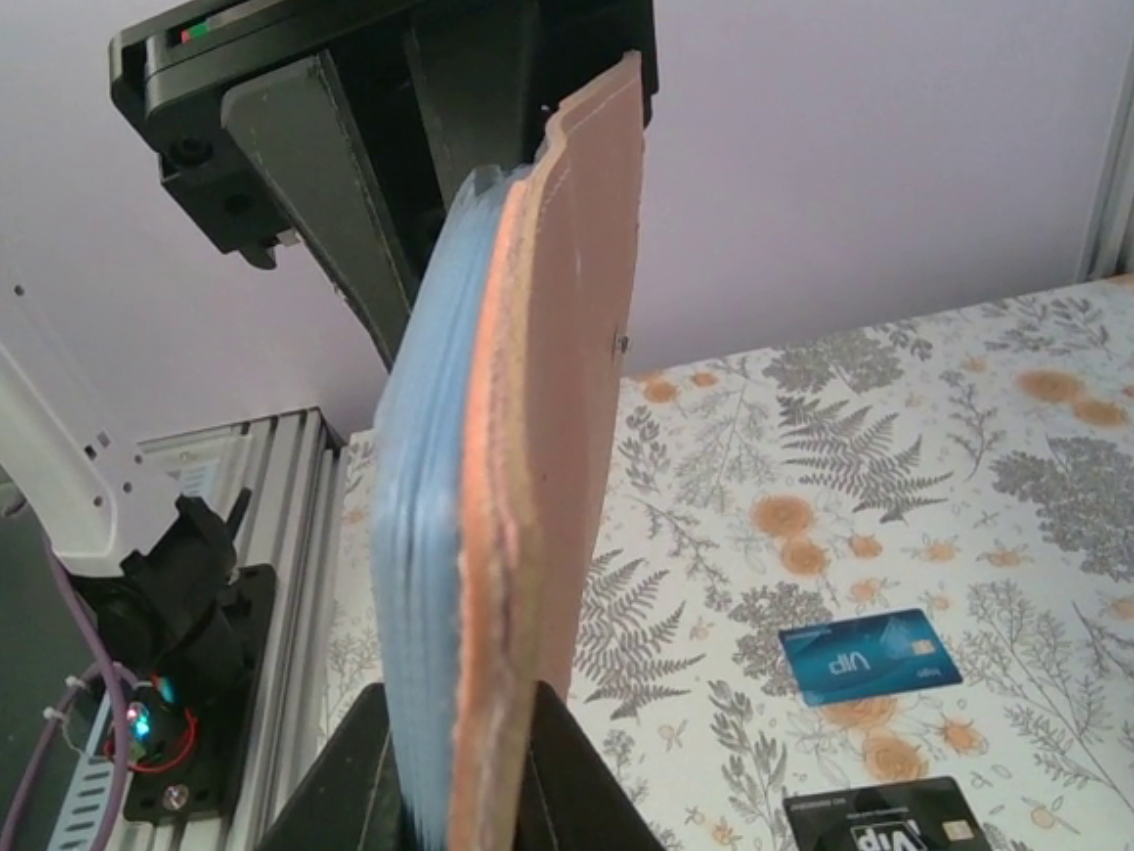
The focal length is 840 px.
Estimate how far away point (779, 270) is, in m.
0.74
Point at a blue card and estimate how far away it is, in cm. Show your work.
Location: (871, 656)
Opposite edges: (793, 668), (944, 644)
Apparent size = sqrt((944 - 793)^2 + (668 - 644)^2) = 153 px
Physical size: about 8.6 cm
Distance = focal length * physical size / apparent size = 840 * 8.6 / 153 = 47.2 cm
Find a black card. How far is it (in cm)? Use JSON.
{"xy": [888, 836], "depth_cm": 40.6}
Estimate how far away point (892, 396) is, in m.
0.65
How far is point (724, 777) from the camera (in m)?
0.45
